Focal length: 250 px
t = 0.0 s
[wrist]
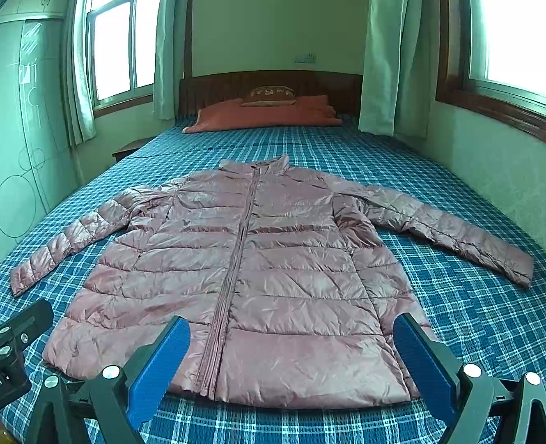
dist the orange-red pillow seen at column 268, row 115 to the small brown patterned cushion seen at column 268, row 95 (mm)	163
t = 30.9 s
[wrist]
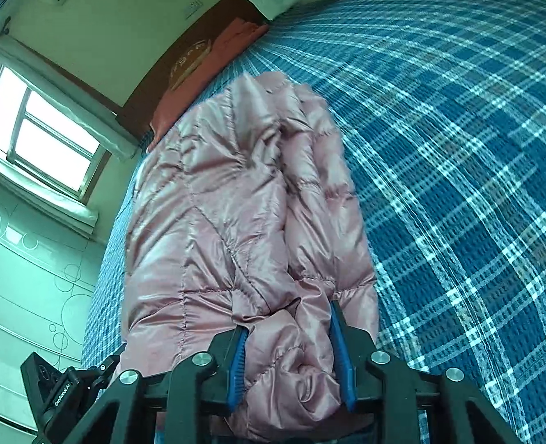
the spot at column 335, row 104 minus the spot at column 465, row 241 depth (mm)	138
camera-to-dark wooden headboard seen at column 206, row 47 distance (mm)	1181
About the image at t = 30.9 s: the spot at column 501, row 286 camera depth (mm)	77
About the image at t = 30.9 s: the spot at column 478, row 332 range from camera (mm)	76
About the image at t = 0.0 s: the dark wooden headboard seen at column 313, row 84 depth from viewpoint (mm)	1778
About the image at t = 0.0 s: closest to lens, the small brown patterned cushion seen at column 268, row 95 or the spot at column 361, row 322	spot at column 361, row 322
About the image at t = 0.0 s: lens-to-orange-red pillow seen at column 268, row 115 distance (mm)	1511
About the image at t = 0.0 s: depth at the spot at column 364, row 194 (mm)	528
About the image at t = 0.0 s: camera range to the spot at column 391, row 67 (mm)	832
